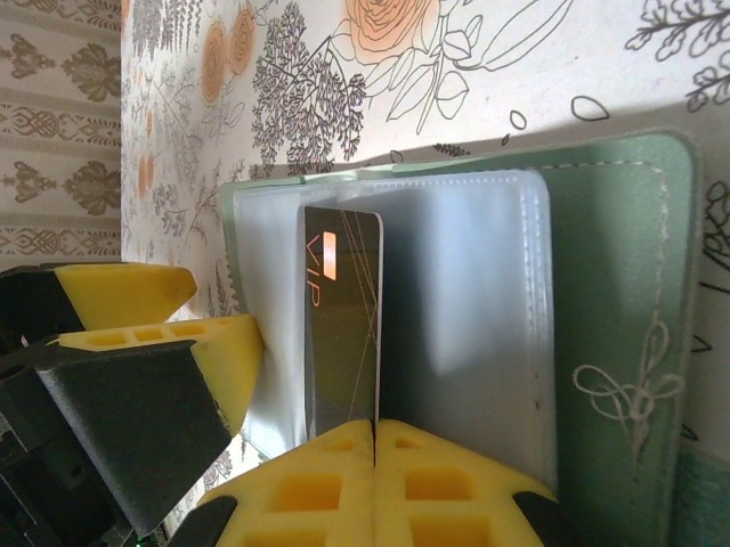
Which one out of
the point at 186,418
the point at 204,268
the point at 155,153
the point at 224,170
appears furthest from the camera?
the point at 155,153

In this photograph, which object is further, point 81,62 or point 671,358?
point 81,62

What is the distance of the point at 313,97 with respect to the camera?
14.1 centimetres

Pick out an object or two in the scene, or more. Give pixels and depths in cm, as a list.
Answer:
- glossy black rectangular card (343, 331): 10.9 cm

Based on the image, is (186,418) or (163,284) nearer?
(186,418)

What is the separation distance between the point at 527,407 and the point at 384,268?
45 mm

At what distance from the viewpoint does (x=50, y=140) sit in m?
0.530

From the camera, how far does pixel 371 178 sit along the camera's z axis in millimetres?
116

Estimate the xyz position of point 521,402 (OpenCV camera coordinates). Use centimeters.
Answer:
(2.7, 2.3, 7.8)

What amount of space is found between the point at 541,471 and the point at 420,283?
42mm

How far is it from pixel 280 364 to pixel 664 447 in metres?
0.120

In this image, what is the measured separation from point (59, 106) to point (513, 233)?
0.634 meters

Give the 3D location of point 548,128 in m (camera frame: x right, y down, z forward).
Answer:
(0.031, -0.025, 0.076)

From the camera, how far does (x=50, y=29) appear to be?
51.6 centimetres

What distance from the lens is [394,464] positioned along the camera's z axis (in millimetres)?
72

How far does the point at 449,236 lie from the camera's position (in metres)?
0.088

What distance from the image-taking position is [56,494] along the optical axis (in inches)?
4.65

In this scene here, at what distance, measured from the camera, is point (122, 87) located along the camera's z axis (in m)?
0.489
